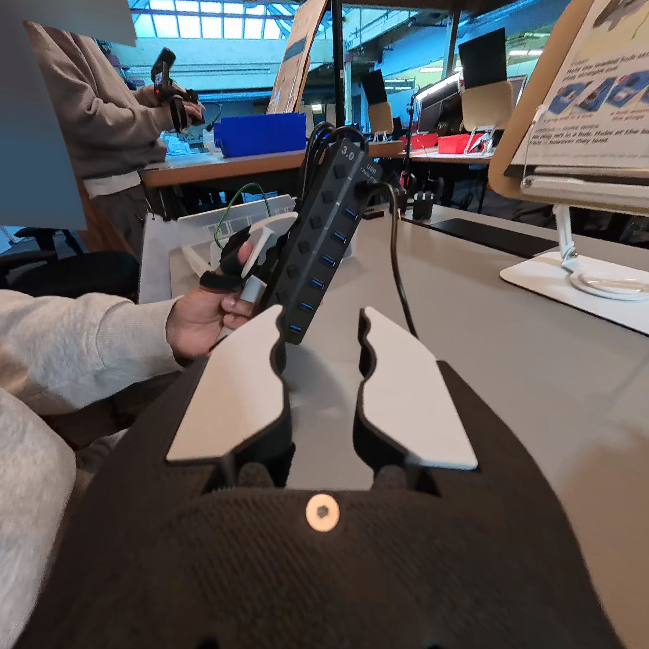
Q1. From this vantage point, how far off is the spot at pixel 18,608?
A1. Around 14.8 cm.

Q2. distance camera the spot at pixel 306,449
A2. Roughly 22.6 cm.

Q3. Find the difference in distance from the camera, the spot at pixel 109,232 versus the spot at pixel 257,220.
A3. Looks like 95.1 cm.

